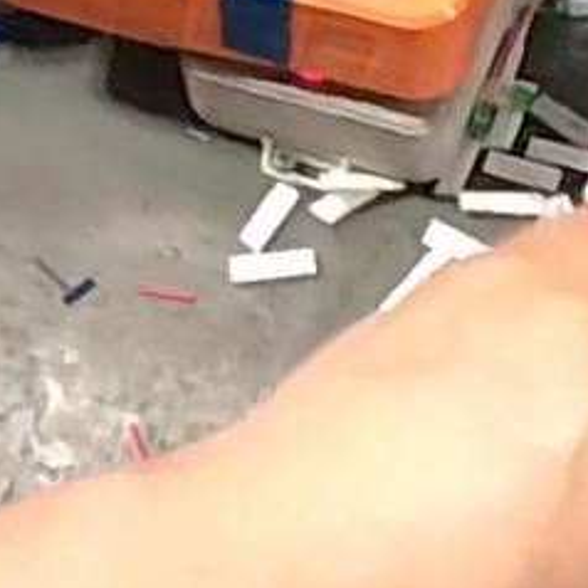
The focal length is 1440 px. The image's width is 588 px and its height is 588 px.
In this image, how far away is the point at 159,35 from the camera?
36.2cm

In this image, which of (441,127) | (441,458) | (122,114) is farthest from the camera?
(122,114)

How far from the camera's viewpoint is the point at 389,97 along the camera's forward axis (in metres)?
0.354

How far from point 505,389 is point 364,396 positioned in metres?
0.023

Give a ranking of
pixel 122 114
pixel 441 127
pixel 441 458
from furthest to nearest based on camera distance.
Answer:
pixel 122 114 > pixel 441 127 > pixel 441 458

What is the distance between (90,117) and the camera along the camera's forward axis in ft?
1.325

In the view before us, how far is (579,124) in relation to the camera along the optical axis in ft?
1.256

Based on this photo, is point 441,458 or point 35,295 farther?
point 35,295

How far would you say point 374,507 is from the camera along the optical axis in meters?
0.215

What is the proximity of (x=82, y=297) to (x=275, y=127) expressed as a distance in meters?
0.067

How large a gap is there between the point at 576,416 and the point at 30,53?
0.255 meters

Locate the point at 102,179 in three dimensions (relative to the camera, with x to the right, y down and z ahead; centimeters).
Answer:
(-5.2, -3.1, 39.4)

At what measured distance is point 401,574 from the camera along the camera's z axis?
209mm

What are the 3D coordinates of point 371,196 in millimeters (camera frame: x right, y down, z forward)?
(21, -26, 380)

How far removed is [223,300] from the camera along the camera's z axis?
371 millimetres

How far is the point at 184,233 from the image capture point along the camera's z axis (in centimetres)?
38.2

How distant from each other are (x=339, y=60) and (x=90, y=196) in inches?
3.34

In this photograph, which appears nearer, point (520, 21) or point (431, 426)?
point (431, 426)

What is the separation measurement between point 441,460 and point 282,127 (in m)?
0.180

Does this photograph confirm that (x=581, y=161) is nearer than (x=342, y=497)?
No

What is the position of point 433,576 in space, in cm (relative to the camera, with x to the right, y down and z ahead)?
(2.0, 4.0, 20.8)

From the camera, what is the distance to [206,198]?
385 millimetres

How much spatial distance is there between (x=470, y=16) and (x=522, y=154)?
52 millimetres
